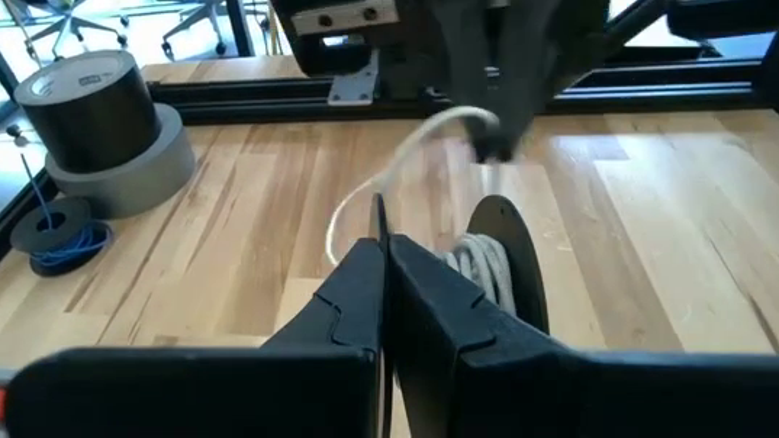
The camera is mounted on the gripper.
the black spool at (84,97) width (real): 10.1 cm
